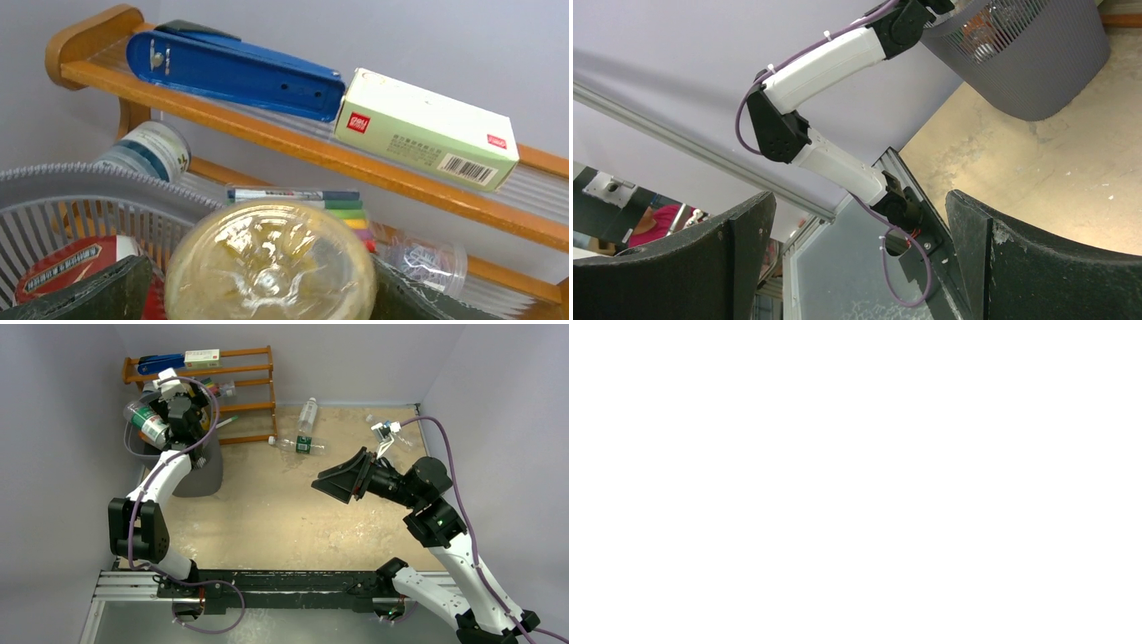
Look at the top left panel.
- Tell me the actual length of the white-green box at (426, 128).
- about 11.2cm
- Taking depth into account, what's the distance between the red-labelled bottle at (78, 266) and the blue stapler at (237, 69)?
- about 17.0cm
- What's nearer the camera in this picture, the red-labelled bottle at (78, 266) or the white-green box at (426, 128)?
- the red-labelled bottle
